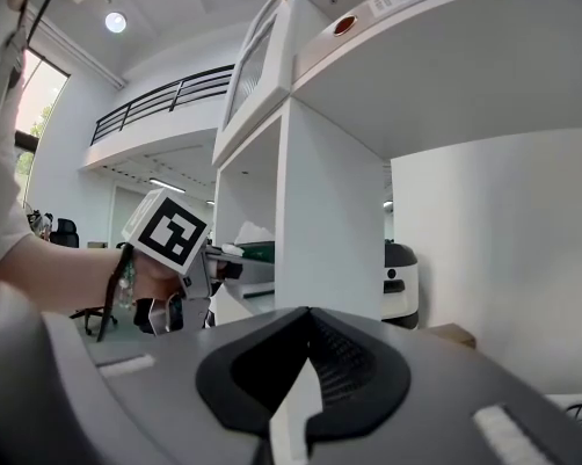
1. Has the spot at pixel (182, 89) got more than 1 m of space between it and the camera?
yes
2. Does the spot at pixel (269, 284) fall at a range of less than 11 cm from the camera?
no
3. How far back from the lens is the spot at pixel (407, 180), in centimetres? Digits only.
117.2
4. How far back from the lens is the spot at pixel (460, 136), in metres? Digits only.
0.173
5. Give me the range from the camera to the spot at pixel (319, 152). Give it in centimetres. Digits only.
19.1
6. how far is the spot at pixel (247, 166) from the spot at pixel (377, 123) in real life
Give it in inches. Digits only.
10.0
